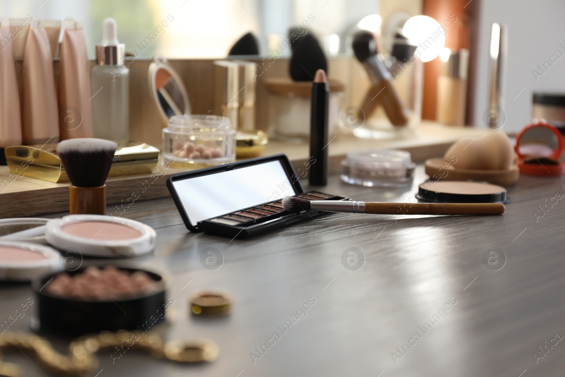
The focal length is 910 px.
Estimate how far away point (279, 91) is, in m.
0.92
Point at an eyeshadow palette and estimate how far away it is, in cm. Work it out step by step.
Pixel: (241, 196)
Endpoints: (173, 198), (346, 198)
Size in pixels = 346 - 173 = 173 px
Real size ≈ 12.2 cm
Depth = focal length × real size / size in pixels = 910 × 12.2 / 173 = 64.2 cm
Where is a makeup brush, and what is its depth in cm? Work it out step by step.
Pixel: (392, 206)
Endpoints: (282, 204), (503, 210)
Size in pixels = √((503 - 282)² + (210 - 204)²) = 221 px
Real size ≈ 15.9 cm
Depth = focal length × real size / size in pixels = 910 × 15.9 / 221 = 65.5 cm
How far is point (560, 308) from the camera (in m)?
0.51
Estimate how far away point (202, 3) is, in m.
0.98
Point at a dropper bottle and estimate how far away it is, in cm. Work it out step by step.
Pixel: (110, 87)
Endpoints: (109, 17), (111, 139)
Size in pixels = √((111 - 109)² + (139 - 17)²) = 122 px
Real size ≈ 10.2 cm
Depth = focal length × real size / size in pixels = 910 × 10.2 / 122 = 76.1 cm
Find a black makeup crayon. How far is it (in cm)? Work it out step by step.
Pixel: (319, 129)
Endpoints: (318, 184), (320, 69)
Size in pixels = √((320 - 318)² + (184 - 69)²) = 115 px
Real size ≈ 9.6 cm
Depth = focal length × real size / size in pixels = 910 × 9.6 / 115 = 76.0 cm
